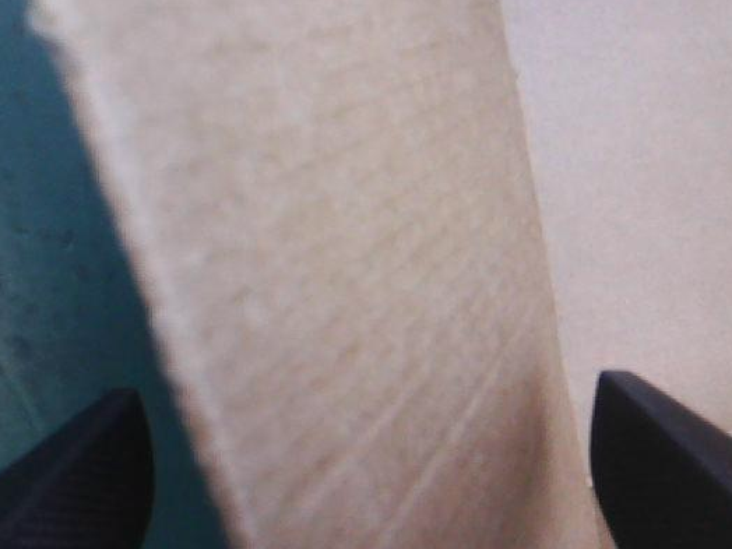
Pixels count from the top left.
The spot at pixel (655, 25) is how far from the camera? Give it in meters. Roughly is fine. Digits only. 0.17
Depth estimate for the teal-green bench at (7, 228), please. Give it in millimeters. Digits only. 156
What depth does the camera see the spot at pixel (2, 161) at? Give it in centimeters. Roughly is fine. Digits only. 15
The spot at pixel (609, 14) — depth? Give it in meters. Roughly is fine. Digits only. 0.16
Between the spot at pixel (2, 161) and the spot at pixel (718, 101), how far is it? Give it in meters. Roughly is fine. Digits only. 0.17
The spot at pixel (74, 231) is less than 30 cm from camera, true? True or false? True
